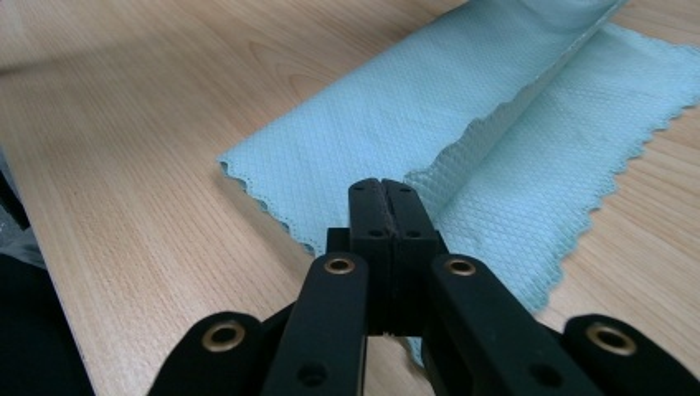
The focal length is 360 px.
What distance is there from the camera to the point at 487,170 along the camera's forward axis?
15.8 centimetres

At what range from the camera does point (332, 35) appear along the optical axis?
0.231 metres

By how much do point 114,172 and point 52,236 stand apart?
0.036 metres

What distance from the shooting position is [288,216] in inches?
5.12

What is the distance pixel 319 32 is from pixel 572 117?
158 millimetres

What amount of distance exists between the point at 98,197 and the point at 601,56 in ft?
0.911

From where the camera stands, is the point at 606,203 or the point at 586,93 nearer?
the point at 606,203

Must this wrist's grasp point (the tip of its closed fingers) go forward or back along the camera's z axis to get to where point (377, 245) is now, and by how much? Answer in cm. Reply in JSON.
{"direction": "back", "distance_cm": 3.4}

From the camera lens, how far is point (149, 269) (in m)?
0.134

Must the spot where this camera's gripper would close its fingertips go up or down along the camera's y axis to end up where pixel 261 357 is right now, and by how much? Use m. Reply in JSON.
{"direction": "down", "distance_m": 0.019}

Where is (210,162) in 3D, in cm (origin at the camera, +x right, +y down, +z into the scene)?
(-6.4, -1.6, 16.6)

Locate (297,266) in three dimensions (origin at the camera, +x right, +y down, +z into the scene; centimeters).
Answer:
(-1.9, 2.5, 13.1)

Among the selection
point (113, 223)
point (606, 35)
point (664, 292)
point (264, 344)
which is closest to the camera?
point (264, 344)

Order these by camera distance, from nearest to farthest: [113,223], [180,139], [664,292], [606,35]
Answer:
[664,292], [113,223], [180,139], [606,35]

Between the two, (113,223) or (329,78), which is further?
(329,78)

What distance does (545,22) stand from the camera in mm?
229

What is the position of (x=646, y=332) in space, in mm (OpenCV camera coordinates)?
(97, 44, 117)

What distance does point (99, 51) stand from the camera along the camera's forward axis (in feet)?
0.738

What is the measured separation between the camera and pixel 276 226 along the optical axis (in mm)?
140

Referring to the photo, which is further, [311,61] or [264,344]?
[311,61]

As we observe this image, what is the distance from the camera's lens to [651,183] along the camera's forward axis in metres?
0.154

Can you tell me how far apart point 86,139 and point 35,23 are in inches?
5.66

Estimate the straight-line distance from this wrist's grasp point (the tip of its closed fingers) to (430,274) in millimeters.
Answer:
42

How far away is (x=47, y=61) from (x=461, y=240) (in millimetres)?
263

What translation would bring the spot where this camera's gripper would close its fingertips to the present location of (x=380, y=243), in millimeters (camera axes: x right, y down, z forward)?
(-2, 3, -34)

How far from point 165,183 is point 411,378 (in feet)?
0.419

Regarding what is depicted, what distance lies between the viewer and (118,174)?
0.534 ft
